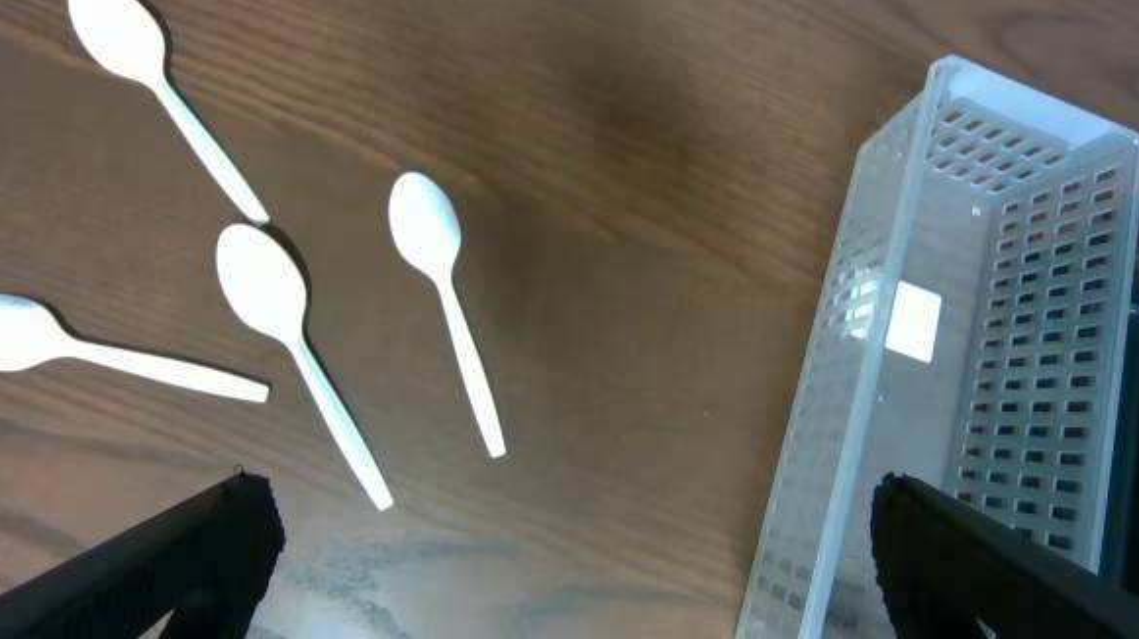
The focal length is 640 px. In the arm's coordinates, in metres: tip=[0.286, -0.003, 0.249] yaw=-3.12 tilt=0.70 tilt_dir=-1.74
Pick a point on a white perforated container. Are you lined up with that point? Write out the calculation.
White perforated container: at (961, 396)
Where the gripper would land if it went straight down: (484, 457)
Gap right in the image: about 0.292 m
Gap up in the image: about 0.038 m
Image right, in the arm's axes = (cos(yaw), sin(yaw)) = (cos(-3.12), sin(-3.12)) = (-1.000, -0.022)
Image up, in the arm's axes = (-sin(yaw), cos(yaw)) = (0.022, -1.000)
Move = gap right * image right + gap up * image up = 0.292 * (-1.000, -0.022) + 0.038 * (0.022, -1.000) = (-0.291, -0.044) m
Goal = tip + move = (0.286, -0.003) + (-0.291, -0.044) = (-0.005, -0.047) m
Distance to move = sqrt((-0.291)^2 + (-0.044)^2) = 0.294 m
Lined up (within 0.02 m)? 0.294 >= 0.02, so no
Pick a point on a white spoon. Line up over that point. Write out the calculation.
White spoon: at (259, 277)
Where the gripper would land if it went straight down: (484, 457)
Gap right in the image: about -0.124 m
Gap up in the image: about 0.092 m
Image right, in the arm's axes = (cos(yaw), sin(yaw)) = (cos(-3.12), sin(-3.12)) = (-1.000, -0.022)
Image up, in the arm's axes = (-sin(yaw), cos(yaw)) = (0.022, -1.000)
Move = gap right * image right + gap up * image up = -0.124 * (-1.000, -0.022) + 0.092 * (0.022, -1.000) = (0.126, -0.089) m
Goal = tip + move = (0.286, -0.003) + (0.126, -0.089) = (0.412, -0.092) m
Distance to move = sqrt(0.126^2 + (-0.089)^2) = 0.154 m
Already lined up (within 0.02 m)? 0.154 >= 0.02, so no
